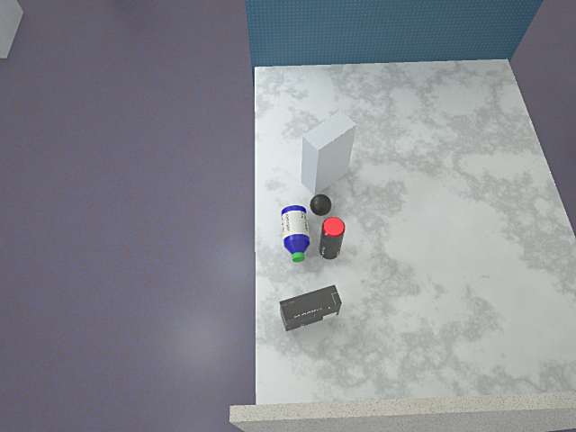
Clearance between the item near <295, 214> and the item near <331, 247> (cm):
2.3cm
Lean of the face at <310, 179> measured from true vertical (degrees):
0°
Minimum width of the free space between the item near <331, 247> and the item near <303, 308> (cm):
9.7cm
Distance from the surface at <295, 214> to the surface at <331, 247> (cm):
12.7cm
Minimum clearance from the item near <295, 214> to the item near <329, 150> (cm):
6.8cm
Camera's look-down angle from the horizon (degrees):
61°
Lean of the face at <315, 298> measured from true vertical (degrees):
90°
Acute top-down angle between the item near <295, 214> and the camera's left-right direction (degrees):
85°
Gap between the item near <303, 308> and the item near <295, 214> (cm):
10.1cm
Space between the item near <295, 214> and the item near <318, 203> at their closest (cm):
1.4cm
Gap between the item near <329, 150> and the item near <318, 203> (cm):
1.8cm
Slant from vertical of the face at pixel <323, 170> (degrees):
0°
